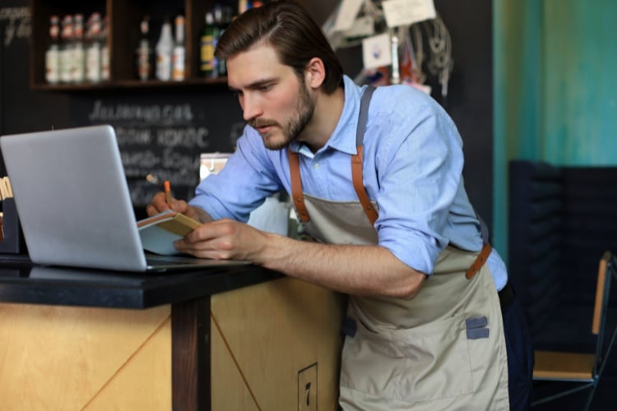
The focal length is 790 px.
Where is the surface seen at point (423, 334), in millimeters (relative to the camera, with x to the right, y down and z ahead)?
(247, 279, 1699)

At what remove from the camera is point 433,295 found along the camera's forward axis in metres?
1.70

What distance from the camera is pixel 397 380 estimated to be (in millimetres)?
1709

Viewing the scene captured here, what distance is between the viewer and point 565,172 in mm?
5031

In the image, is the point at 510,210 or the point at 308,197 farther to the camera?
the point at 510,210

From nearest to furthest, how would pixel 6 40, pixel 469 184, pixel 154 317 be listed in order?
pixel 154 317 → pixel 469 184 → pixel 6 40

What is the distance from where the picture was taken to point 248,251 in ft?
4.70

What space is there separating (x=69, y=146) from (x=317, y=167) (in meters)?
0.63

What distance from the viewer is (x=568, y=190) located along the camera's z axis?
5.02 metres

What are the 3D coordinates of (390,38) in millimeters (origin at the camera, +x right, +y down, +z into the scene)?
(335, -685, 3236)

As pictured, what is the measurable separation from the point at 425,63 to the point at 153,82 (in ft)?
4.67

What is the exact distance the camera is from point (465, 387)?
5.50 ft

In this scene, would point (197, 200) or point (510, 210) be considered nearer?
point (197, 200)

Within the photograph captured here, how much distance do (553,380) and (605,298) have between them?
307 mm

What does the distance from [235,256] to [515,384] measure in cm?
78

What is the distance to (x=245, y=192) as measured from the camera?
1895mm

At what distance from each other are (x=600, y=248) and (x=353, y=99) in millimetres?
3563

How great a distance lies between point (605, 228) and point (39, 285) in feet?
14.1

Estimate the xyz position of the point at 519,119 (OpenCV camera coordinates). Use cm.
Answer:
(117, -48, 440)

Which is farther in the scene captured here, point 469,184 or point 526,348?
point 469,184

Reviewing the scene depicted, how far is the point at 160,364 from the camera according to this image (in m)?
1.28

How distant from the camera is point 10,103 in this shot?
15.7 feet

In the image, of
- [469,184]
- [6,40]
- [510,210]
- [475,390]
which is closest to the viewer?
[475,390]
